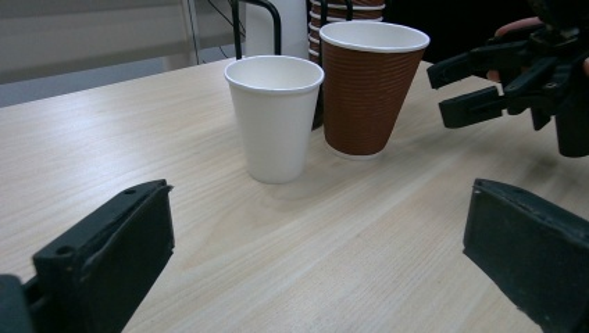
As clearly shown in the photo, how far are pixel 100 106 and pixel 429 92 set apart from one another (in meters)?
0.44

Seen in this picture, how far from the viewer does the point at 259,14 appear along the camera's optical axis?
275 millimetres

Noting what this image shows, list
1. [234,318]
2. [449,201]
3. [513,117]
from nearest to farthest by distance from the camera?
[234,318]
[449,201]
[513,117]

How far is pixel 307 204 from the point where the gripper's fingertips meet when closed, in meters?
0.13

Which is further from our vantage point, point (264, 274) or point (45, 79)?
point (45, 79)

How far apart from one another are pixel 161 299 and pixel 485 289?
0.20m

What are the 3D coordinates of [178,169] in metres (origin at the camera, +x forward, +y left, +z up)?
(0.275, 0.106, -0.003)

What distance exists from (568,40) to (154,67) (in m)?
1.83

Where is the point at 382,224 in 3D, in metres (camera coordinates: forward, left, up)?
(0.228, -0.067, -0.043)

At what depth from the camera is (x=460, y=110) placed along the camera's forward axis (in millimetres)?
231

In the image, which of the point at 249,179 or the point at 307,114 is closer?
the point at 307,114

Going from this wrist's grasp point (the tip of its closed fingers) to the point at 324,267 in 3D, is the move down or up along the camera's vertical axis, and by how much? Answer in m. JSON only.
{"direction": "down", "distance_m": 0.058}

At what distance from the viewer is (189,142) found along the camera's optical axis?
31.1cm

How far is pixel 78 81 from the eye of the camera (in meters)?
1.46

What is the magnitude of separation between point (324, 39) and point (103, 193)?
0.725ft

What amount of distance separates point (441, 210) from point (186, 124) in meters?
0.27

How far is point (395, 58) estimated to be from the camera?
0.23 m

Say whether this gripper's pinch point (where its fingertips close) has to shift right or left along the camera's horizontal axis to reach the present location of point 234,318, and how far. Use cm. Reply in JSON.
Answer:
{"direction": "left", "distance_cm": 4.4}

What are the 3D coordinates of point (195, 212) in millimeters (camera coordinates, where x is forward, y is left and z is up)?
(233, 77, -35)

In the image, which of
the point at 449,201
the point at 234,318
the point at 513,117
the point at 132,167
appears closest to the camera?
the point at 234,318

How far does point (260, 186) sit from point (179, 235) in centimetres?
7.6

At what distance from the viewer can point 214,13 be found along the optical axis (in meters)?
1.53

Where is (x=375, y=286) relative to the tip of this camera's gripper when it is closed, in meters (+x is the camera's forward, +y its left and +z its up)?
(0.073, -0.041, -0.067)

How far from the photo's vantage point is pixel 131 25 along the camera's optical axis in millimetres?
1341

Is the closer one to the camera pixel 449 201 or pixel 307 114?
pixel 307 114

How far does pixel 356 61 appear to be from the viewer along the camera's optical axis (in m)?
0.23

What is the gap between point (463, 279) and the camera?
192 millimetres
